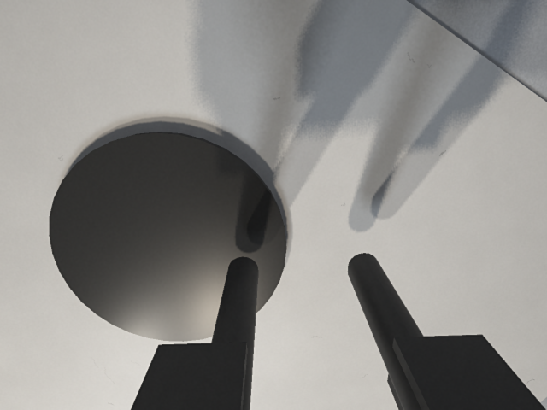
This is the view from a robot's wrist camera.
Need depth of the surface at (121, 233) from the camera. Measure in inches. Around 4.5 inches
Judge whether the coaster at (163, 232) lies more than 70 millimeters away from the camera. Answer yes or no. Yes
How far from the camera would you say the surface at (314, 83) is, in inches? Around 4.1 inches
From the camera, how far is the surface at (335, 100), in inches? Around 4.2 inches
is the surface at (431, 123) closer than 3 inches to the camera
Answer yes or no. No
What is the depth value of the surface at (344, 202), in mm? Around 119 millimeters
